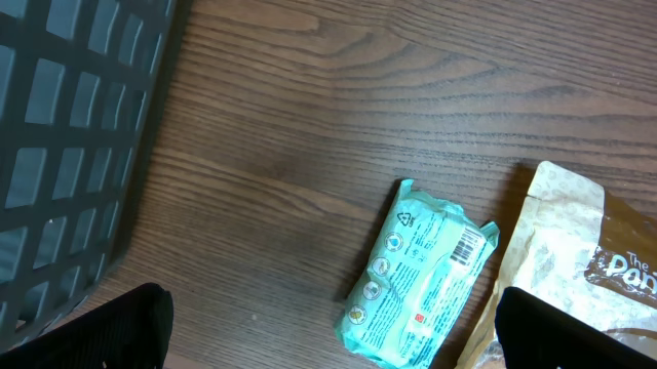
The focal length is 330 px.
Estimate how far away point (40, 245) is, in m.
0.157
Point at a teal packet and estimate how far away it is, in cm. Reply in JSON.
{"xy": [407, 298], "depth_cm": 22.8}
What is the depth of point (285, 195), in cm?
25.4
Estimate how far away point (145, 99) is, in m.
0.208
